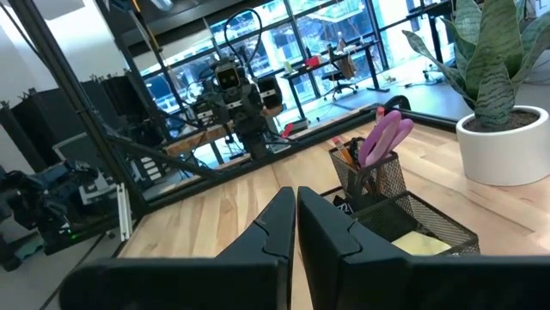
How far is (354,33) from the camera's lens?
12.910ft

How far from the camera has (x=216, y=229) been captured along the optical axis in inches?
20.74

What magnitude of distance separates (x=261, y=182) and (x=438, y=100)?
3138 millimetres

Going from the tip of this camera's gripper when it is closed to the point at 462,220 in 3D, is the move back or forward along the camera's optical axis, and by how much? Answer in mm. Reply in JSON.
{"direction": "forward", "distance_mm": 219}

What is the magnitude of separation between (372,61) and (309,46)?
91.4 cm

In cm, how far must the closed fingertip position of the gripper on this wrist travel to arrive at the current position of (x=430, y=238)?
26.6

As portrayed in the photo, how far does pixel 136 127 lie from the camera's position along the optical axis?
7.041ft

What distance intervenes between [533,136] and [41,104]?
353.0 centimetres

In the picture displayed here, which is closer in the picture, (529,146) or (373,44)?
(529,146)

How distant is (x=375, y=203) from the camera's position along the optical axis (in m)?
0.325

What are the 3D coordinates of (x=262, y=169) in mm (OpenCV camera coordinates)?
(-28, 37, 730)

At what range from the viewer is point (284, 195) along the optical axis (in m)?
0.097

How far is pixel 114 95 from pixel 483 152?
2.929 m

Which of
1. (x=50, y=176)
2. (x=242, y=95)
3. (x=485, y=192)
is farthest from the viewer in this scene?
(x=50, y=176)

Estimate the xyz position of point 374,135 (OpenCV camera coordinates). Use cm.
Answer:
(10.5, -2.0, 29.2)

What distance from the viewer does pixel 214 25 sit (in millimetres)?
3477

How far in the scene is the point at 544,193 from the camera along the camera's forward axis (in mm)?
317

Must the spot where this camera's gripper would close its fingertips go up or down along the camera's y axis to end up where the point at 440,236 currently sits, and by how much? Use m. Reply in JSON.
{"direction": "down", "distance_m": 0.069}

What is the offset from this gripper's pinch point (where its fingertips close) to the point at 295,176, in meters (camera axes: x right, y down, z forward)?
(0.037, 0.028, 0.508)

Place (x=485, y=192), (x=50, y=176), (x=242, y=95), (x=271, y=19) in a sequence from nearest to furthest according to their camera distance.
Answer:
1. (x=485, y=192)
2. (x=242, y=95)
3. (x=50, y=176)
4. (x=271, y=19)

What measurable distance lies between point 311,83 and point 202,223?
3691 mm

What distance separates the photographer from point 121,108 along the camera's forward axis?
2.620m

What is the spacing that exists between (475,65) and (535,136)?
107 millimetres

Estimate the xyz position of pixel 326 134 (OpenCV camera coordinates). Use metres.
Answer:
(0.143, -0.054, 0.760)

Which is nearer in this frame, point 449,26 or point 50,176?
point 449,26

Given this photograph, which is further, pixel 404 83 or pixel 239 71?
pixel 404 83

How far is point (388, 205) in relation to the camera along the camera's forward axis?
1.063 ft
